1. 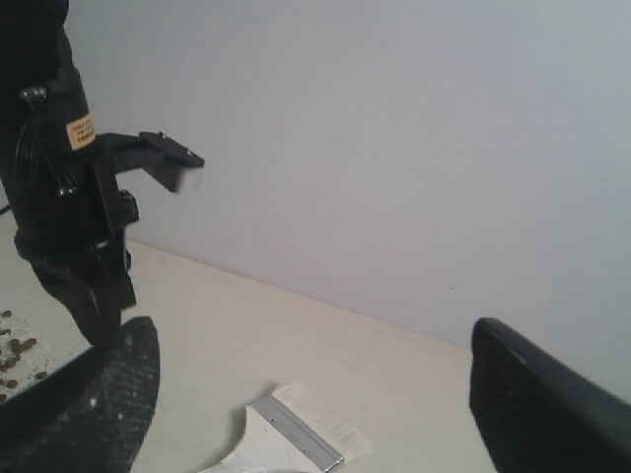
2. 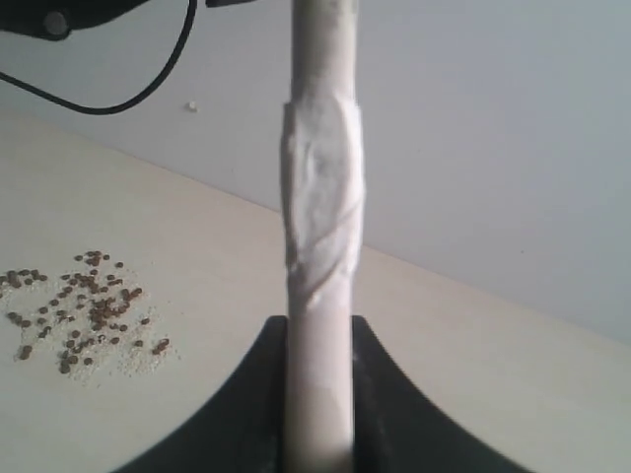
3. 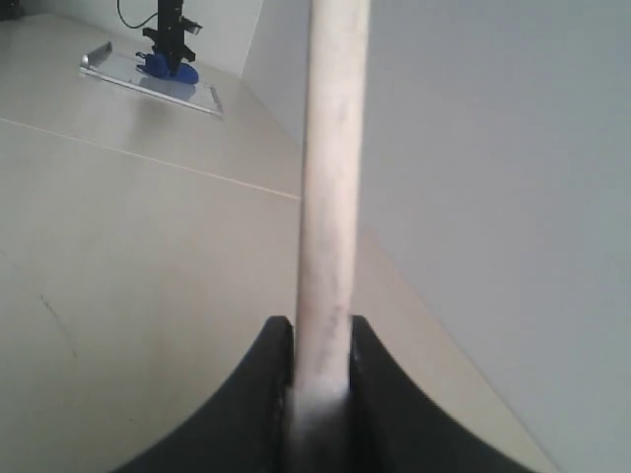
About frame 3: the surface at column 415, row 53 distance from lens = 64.1 centimeters
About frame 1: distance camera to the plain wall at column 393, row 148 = 64.2 centimeters
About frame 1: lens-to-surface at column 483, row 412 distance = 11.1 centimeters
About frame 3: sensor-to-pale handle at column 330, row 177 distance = 8.7 centimeters
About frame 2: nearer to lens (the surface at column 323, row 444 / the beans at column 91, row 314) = the surface at column 323, row 444
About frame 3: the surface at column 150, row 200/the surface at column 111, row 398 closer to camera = the surface at column 111, row 398
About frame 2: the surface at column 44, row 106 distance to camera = 94.9 centimeters
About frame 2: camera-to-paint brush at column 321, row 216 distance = 8.0 centimeters
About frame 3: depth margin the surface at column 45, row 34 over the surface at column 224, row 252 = 76.2 centimeters
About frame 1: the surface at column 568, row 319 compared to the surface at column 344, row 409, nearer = the surface at column 344, row 409
